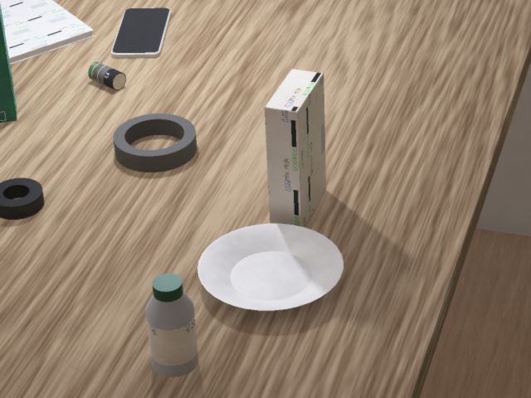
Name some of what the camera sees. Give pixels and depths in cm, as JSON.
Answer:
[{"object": "battery", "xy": [107, 75], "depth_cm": 193.2}, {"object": "plate", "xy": [270, 267], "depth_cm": 158.2}]

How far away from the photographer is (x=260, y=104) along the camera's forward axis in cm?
189.4

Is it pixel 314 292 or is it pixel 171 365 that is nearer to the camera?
pixel 171 365

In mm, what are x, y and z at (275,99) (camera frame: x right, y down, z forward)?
(12, -112, 1580)

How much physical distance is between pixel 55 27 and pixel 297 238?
2.157 feet

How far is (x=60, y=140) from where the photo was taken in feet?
6.027

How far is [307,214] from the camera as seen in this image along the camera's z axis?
1.655 meters

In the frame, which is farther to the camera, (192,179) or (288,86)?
(192,179)

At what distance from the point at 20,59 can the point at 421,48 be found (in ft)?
1.881

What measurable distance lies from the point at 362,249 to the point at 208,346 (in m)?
0.234

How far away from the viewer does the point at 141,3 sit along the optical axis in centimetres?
216.5

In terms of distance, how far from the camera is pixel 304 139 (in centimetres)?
159.5

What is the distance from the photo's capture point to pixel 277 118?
1.568 meters

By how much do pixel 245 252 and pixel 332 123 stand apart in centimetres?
31.0

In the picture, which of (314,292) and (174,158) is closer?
(314,292)

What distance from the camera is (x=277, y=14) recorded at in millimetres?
2115

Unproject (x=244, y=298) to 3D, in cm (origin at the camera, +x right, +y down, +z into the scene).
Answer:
(-2.3, 10.7, 153.1)

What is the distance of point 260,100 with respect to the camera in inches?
74.88
